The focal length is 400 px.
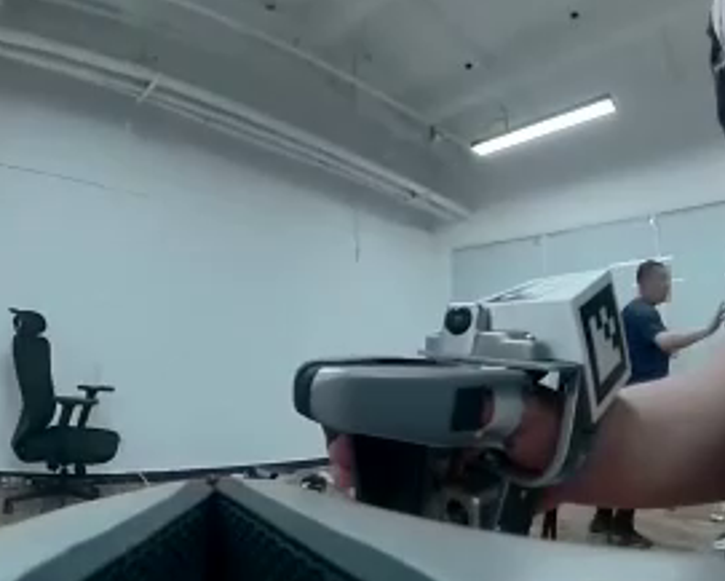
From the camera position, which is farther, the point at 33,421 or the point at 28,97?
the point at 28,97

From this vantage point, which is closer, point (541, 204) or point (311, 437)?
point (311, 437)

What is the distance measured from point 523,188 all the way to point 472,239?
32.25 inches

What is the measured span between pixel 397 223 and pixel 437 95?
147.3 centimetres

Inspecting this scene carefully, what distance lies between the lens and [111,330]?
2381 mm

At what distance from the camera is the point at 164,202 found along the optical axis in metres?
2.77

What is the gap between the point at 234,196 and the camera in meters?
3.25

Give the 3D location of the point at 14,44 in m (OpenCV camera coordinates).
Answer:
(-1.925, -1.548, 1.577)

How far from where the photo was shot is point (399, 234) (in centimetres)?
489.3

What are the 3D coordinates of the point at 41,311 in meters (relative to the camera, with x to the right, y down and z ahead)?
(-2.012, 0.148, 2.033)

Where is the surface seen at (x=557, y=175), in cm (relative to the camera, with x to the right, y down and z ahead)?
(212.9, -118.4, 442.1)

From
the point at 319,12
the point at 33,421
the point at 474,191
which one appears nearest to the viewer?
the point at 33,421

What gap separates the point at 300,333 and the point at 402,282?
1.60 m

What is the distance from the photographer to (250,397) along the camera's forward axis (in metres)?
3.19

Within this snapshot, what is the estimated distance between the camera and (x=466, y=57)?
3.71 meters

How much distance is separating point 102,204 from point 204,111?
3.346ft

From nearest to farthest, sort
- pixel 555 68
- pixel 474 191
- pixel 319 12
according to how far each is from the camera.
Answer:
pixel 319 12, pixel 555 68, pixel 474 191

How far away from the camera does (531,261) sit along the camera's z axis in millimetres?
4553

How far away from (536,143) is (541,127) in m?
1.43

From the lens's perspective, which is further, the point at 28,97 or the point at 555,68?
the point at 555,68

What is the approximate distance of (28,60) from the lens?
5.593 ft

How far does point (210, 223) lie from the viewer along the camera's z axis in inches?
120.28

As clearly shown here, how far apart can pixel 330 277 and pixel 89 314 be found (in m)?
2.27
